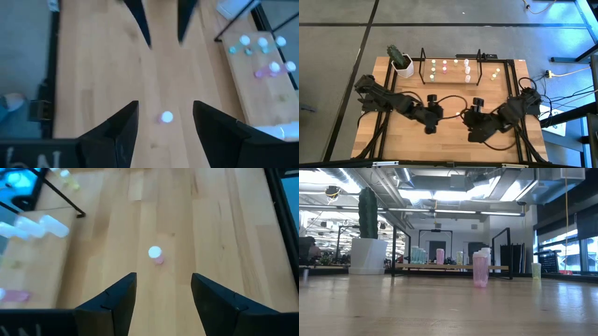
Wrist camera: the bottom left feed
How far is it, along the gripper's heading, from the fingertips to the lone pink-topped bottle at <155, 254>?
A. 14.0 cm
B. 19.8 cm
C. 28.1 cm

B

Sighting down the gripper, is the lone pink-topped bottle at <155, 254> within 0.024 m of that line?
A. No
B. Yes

A

